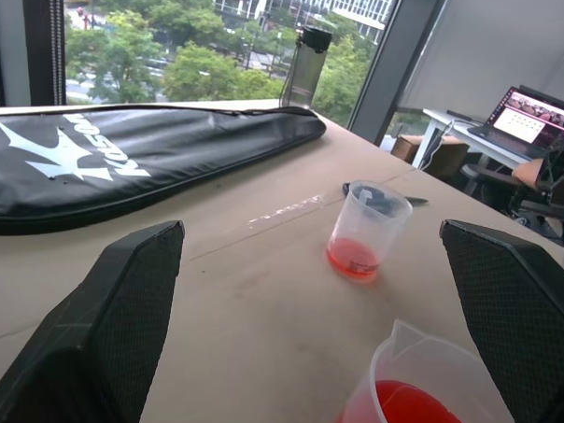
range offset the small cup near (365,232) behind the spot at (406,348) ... 161mm.
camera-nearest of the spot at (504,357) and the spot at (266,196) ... The spot at (504,357).
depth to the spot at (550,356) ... 63mm.
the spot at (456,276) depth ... 97mm.
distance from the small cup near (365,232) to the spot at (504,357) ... 317mm.
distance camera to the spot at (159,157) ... 446mm.
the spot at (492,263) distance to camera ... 80mm.
